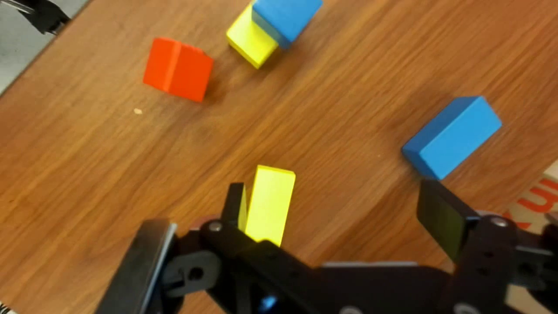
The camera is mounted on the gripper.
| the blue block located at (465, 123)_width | 4cm. |
